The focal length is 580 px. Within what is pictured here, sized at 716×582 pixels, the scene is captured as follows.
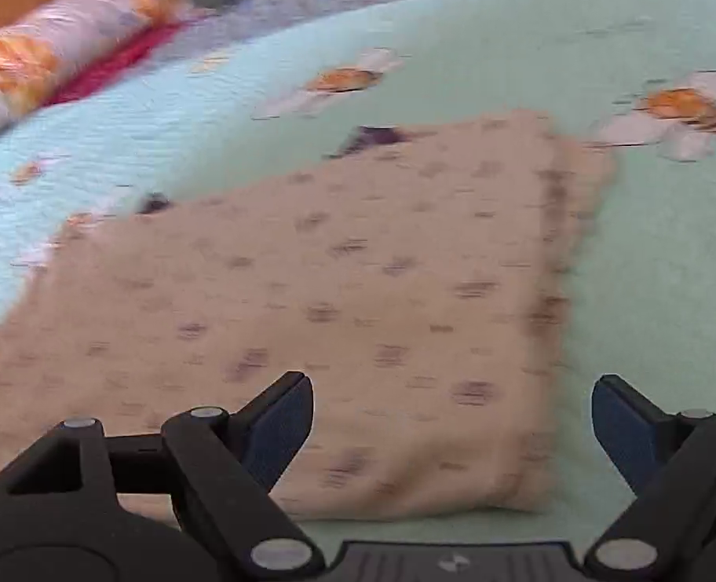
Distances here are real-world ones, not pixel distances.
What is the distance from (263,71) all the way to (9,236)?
1.288ft

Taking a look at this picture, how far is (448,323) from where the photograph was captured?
25.2 centimetres

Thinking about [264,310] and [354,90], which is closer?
[264,310]

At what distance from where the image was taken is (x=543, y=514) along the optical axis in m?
0.17

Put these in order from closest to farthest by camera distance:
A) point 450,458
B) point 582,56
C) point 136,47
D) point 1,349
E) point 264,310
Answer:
point 450,458
point 264,310
point 1,349
point 582,56
point 136,47

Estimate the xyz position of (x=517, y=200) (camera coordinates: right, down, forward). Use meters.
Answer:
(0.084, -0.048, 0.300)

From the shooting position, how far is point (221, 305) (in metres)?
0.32

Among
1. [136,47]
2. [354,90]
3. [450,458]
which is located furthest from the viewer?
[136,47]

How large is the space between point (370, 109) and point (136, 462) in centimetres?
45.3

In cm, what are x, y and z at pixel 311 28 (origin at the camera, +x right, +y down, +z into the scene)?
(-8.6, -41.5, 87.3)

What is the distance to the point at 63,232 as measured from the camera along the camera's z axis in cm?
51.6

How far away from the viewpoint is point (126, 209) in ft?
1.67

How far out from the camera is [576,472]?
0.18 meters

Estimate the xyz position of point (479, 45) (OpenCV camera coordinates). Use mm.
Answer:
(120, -254, 559)

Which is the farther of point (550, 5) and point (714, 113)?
point (550, 5)

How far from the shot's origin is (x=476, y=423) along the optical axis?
0.21 m

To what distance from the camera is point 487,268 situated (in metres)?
0.27

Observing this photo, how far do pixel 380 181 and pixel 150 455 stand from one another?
294mm

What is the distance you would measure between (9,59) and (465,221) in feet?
4.04

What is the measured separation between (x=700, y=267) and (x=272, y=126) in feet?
1.40

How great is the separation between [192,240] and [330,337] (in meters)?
0.16

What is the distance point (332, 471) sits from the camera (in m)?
0.21

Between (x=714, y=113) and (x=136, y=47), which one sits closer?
(x=714, y=113)
